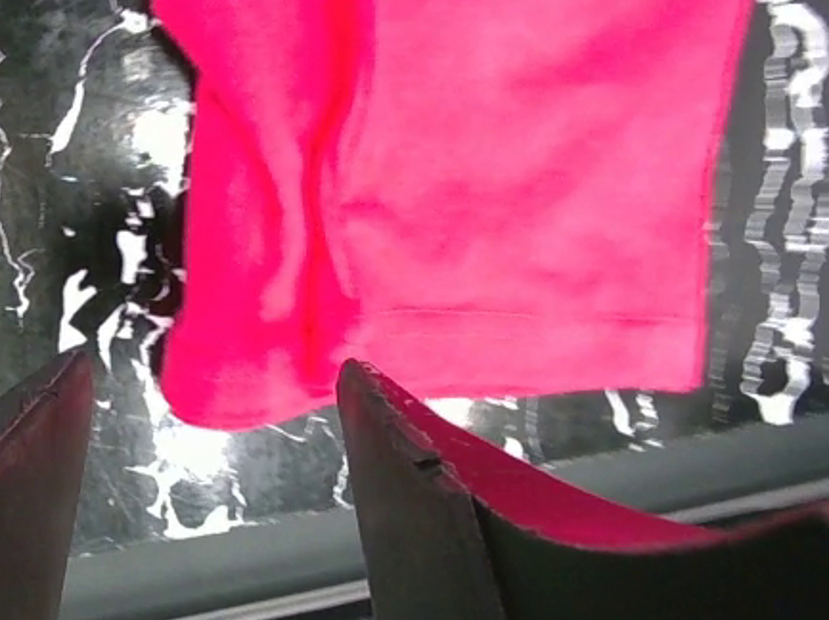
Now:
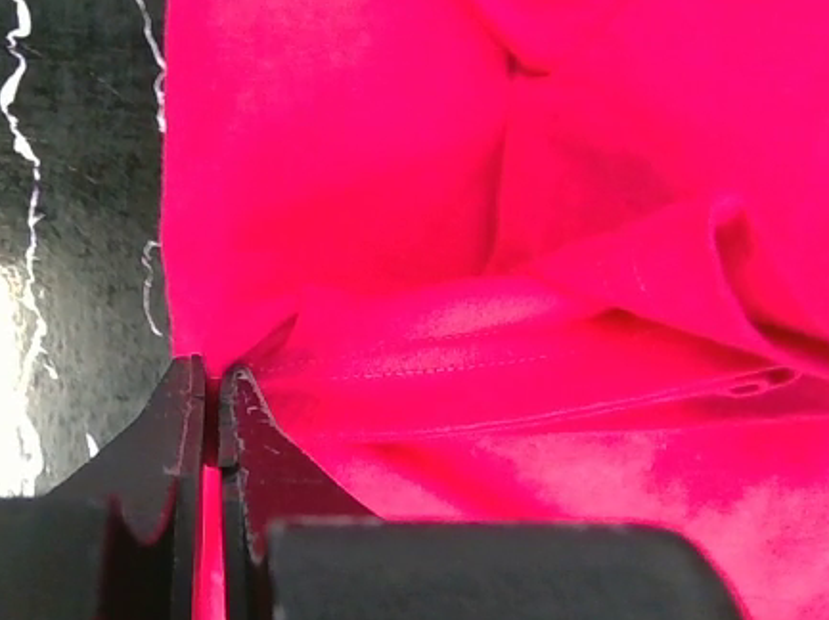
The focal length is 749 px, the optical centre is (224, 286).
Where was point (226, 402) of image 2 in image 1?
on the gripper
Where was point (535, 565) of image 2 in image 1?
on the gripper
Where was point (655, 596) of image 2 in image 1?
on the gripper
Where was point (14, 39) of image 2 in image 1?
out of view
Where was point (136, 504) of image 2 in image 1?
on the gripper
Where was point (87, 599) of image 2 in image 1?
on the gripper
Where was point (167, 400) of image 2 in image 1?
on the gripper
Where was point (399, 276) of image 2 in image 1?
out of view
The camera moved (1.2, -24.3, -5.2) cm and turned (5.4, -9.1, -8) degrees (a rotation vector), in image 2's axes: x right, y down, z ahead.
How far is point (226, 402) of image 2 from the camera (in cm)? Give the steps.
Same point in image 1: it moves with the camera, so can't triangulate
Estimated depth ~ 11.7 cm
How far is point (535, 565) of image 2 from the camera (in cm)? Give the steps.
Same point in image 1: it moves with the camera, so can't triangulate
Estimated depth ~ 3.2 cm
